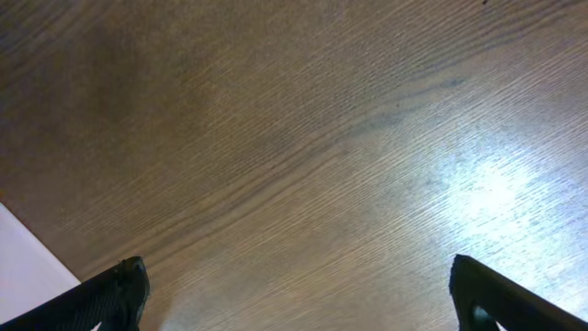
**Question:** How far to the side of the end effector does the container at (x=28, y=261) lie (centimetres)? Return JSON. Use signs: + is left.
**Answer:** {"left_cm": 21.1}

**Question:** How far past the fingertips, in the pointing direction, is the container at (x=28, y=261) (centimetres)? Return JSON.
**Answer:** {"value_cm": 10.9}

